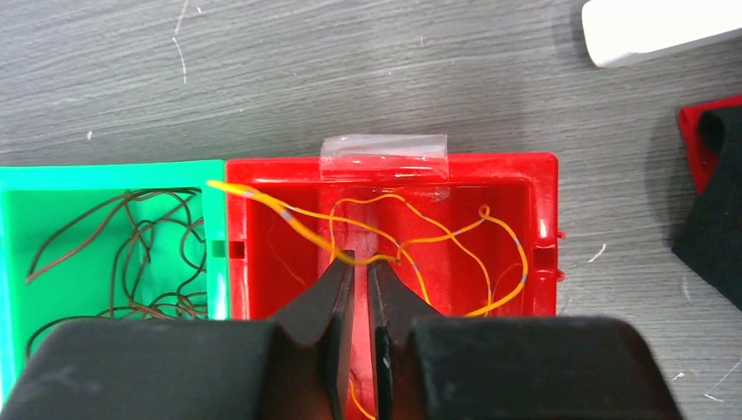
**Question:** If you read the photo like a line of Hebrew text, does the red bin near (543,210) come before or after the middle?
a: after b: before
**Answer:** b

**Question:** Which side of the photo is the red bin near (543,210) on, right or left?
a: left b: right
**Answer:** b

